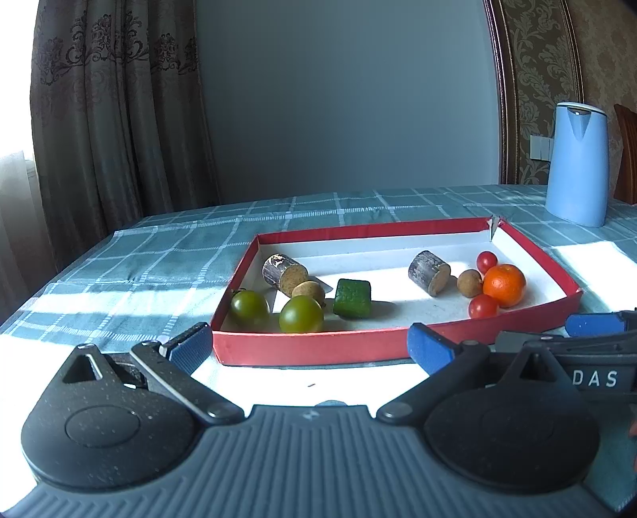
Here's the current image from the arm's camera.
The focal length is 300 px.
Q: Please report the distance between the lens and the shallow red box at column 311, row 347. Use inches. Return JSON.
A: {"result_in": 7.6}
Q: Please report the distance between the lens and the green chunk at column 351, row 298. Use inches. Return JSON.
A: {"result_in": 9.2}
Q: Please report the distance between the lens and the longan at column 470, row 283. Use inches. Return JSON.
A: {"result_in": 9.7}
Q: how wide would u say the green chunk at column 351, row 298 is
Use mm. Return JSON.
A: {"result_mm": 30}
